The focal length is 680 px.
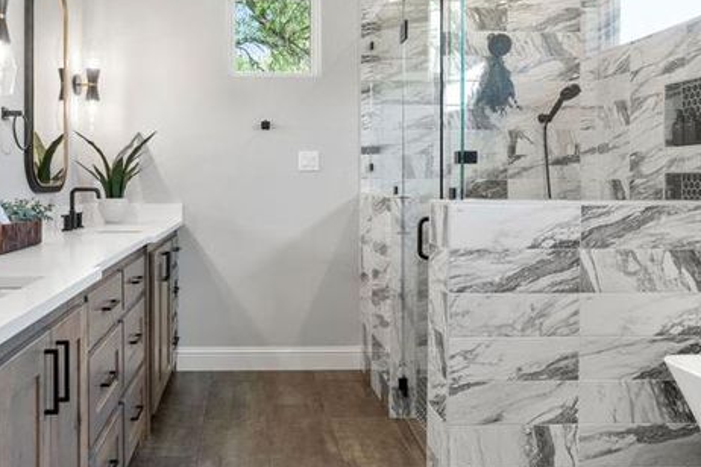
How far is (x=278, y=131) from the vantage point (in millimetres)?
3933

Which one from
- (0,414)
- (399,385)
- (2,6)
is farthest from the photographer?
(399,385)

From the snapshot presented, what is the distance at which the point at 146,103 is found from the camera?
12.4 ft

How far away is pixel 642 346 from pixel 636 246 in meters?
0.34

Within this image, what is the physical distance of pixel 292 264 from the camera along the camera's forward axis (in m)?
4.01

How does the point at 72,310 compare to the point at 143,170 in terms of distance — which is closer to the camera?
the point at 72,310

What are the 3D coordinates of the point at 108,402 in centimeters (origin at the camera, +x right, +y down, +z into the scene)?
(-74, 51, 203)

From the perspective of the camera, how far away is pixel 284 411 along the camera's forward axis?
11.0 feet

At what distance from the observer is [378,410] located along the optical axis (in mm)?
3469

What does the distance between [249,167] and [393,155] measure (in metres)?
0.97

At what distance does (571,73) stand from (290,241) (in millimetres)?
1889

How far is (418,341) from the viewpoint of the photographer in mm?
2967

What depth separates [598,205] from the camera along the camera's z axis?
8.08 feet

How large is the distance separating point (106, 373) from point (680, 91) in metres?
2.31

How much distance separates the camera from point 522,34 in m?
2.59

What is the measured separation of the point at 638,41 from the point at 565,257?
0.96 m

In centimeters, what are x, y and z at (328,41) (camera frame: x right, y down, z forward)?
(-14, -113, 393)

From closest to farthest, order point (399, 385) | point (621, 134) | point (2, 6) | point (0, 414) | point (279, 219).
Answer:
point (0, 414)
point (2, 6)
point (621, 134)
point (399, 385)
point (279, 219)

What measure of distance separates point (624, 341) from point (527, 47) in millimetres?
1089

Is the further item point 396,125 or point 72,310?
point 396,125

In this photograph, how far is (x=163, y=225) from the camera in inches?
130

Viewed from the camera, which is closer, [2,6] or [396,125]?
[2,6]

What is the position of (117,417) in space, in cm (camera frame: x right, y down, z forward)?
(-76, 59, 218)
